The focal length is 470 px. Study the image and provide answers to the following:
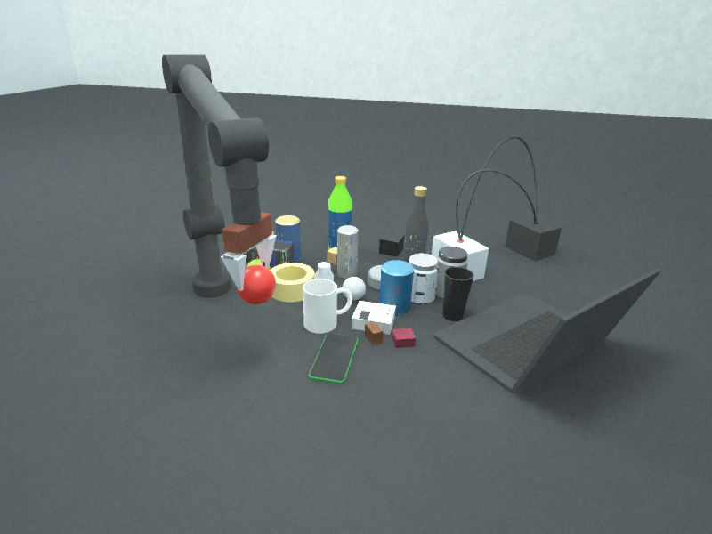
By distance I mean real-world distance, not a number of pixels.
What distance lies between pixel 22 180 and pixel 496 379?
1.99 m

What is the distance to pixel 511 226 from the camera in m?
1.39

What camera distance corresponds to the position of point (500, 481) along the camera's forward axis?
69.0 cm

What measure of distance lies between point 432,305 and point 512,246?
17.22 inches

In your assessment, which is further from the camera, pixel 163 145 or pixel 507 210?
pixel 163 145

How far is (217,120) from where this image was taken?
29.80 inches

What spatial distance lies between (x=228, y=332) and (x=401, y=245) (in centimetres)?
58.7

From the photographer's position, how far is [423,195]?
1.17 metres

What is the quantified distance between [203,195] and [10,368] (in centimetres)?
49.3

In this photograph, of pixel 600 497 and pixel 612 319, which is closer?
pixel 600 497

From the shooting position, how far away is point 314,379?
2.858 feet

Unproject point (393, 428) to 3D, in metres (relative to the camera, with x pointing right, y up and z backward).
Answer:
(0.063, -0.268, -0.774)

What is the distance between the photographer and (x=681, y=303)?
1159 mm

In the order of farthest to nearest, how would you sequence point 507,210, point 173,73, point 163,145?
point 163,145
point 507,210
point 173,73

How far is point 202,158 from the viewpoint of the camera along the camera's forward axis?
3.232ft

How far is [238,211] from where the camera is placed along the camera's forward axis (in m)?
0.78

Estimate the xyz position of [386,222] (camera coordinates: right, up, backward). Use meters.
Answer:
(0.105, 0.153, -1.588)
